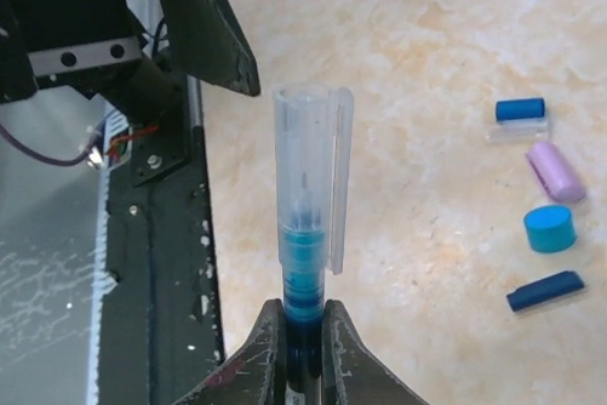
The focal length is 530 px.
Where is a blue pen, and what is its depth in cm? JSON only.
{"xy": [310, 104], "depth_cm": 9.5}
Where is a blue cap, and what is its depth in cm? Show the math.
Location: (547, 220)
Opposite edges: (527, 233), (572, 224)
Apparent span = √((572 - 527)² + (233 - 224)²) = 46 px
Real span ≈ 2.5 cm
Distance = focal length · real span / apparent span = 530 · 2.5 / 46 = 28.8 cm
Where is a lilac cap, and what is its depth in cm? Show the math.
Location: (556, 177)
Opposite edges: (535, 144), (573, 201)
Apparent span = √((573 - 535)² + (201 - 144)²) = 69 px
Real span ≈ 4.3 cm
Distance = focal length · real span / apparent span = 530 · 4.3 / 69 = 33.0 cm
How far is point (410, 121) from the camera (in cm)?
41.4
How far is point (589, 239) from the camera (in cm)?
31.1
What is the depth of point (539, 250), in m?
0.316
